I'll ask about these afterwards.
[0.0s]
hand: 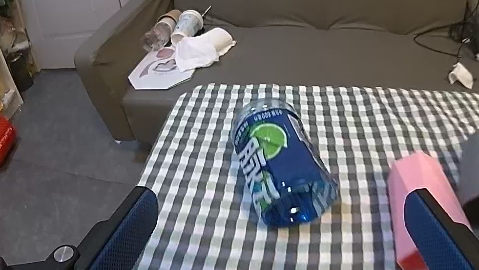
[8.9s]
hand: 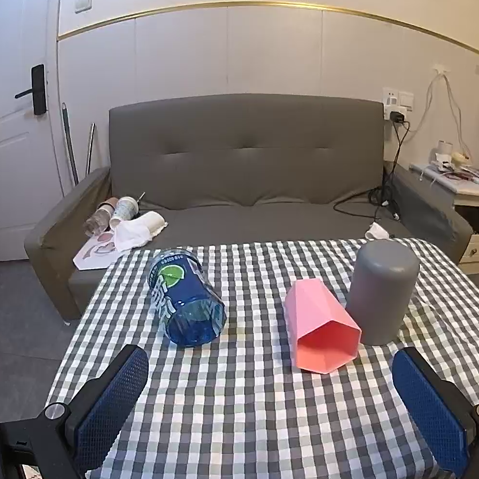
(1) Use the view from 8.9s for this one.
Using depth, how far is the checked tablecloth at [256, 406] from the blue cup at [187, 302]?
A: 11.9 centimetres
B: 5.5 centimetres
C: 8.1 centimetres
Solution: A
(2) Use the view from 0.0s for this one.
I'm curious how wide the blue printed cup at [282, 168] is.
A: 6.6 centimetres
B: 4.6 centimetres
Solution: A
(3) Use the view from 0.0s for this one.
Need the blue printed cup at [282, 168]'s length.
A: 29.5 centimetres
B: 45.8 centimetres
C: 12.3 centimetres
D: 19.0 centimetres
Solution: C
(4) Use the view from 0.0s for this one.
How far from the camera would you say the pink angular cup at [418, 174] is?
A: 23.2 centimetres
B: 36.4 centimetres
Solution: A
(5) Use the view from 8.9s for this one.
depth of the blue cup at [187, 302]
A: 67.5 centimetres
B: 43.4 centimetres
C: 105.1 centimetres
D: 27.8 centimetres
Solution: D
